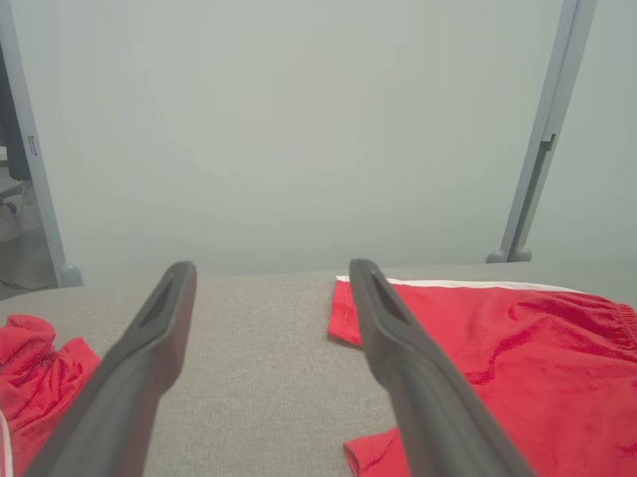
Prompt: Estimate how far the spot at (611, 190) lies from the spot at (21, 306) in the physical scene. Report lengths in centimetres. Digits only.
Response: 118.0

Prompt: Tell me the distance from the viewpoint to the spot at (211, 151). Report lengths in centimetres. Digits only.
Response: 73.6

Prompt: What's the depth to the spot at (1, 246)? Report lengths in centimetres. Digits only.
Response: 142.2

